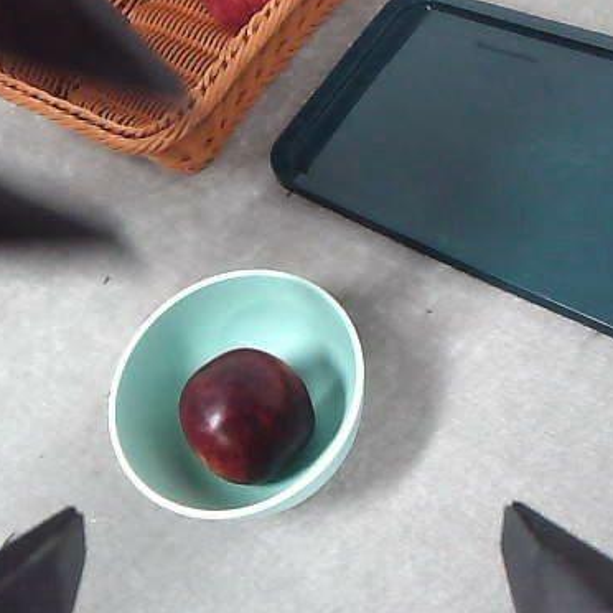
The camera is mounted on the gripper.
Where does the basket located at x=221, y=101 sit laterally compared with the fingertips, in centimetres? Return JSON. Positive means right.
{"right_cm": -4.2}
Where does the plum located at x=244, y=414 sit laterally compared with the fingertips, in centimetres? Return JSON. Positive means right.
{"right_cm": -2.2}
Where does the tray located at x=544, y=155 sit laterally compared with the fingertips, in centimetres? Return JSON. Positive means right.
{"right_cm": 13.4}
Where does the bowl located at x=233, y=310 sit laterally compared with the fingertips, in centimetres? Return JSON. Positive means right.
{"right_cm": -3.1}
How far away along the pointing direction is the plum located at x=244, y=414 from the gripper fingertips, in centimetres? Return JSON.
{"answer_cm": 18.5}
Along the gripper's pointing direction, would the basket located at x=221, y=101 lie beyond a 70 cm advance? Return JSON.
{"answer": false}
